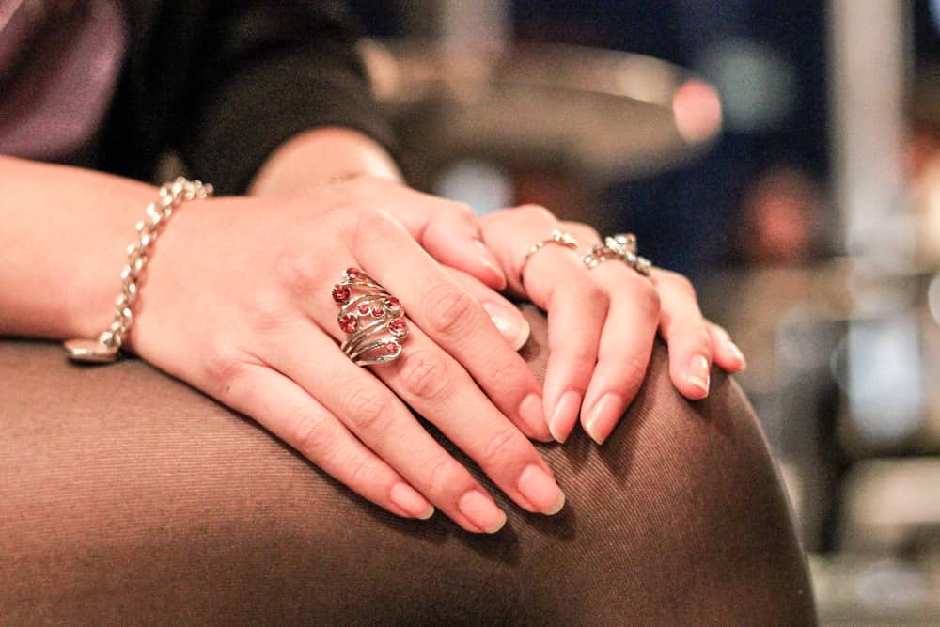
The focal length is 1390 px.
(1) Give an estimate of the distance between the swirly silver ring @ column 368, row 319 and the silver chain bracelet @ column 134, row 271. (in inches)
Solution: 3.7 inches or so.
(2) Can you estimate how far the spot at column 35, row 131 is from the spot at column 506, row 457 in inches?
Solution: Around 11.8 inches.
(3) Where along the depth axis is the swirly silver ring @ column 368, row 319, counting from the camera in inches?
Solution: 18.1 inches from the camera.
(4) i need the depth for the silver chain bracelet
(in inches)
Solution: The depth is 19.5 inches.
(5) Which is closer: the spot at column 35, row 131, the spot at column 685, row 360?
Solution: The spot at column 685, row 360 is closer to the camera.
(6) For this image, determine the depth of the spot at column 52, row 405. (in inches)
Solution: About 17.8 inches from the camera.
(7) What is the distance between the camera and the spot at column 506, row 457 in inches?
Solution: Roughly 17.5 inches.
